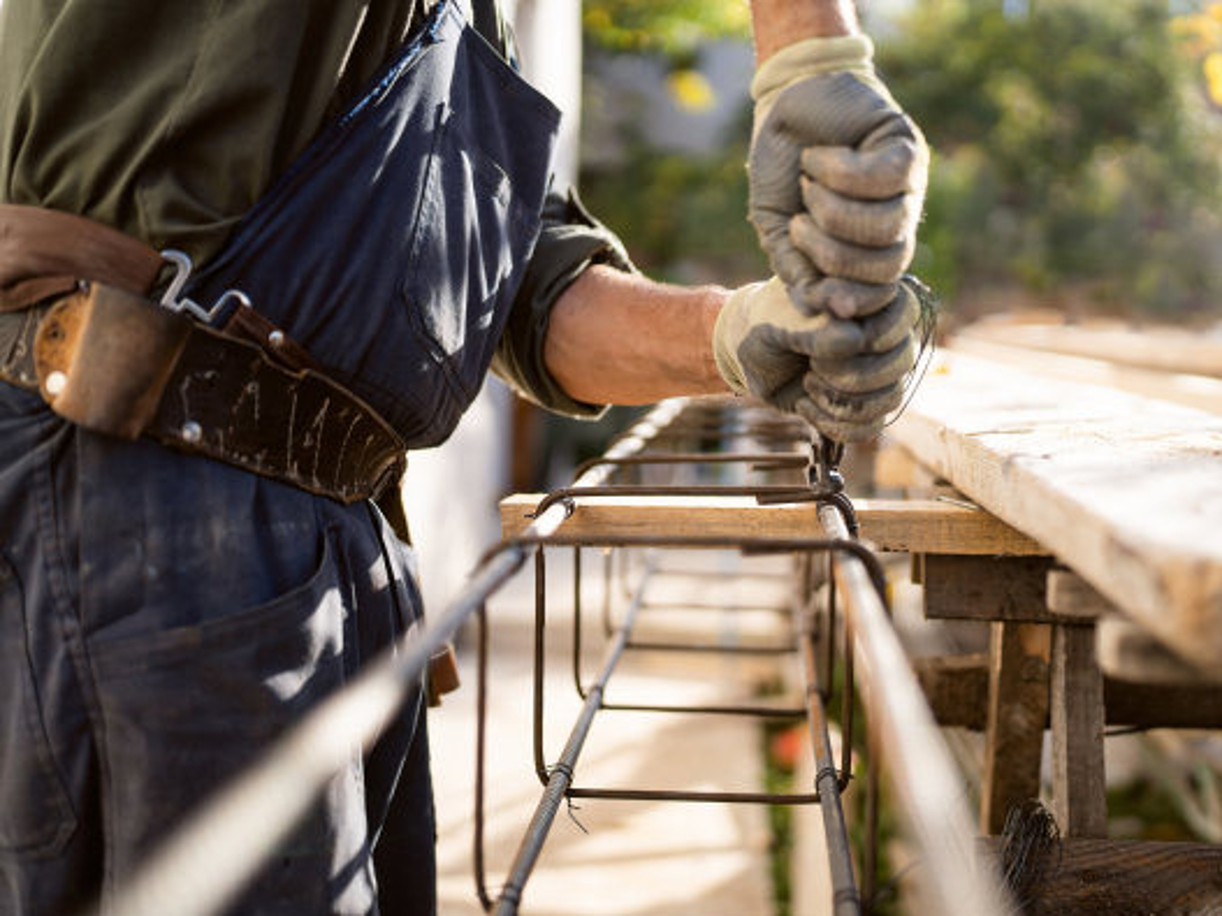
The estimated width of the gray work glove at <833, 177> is 4.1 inches.
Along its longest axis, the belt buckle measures 2.5 inches.
